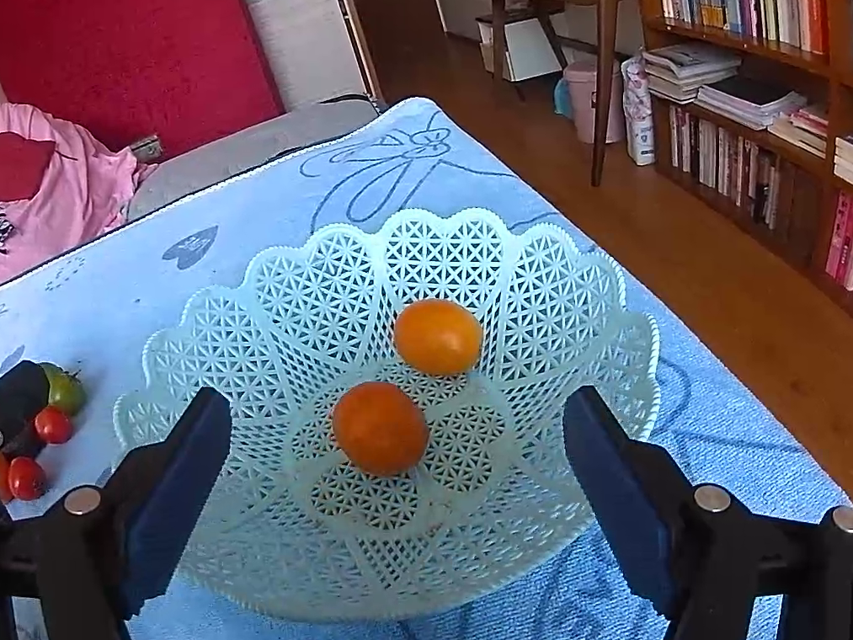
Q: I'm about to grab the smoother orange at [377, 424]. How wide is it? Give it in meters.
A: ~0.03 m
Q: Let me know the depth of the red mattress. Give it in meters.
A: ~2.65 m
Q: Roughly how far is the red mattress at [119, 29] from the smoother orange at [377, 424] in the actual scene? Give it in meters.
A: ~3.33 m
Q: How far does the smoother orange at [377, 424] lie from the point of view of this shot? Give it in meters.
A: ~0.19 m
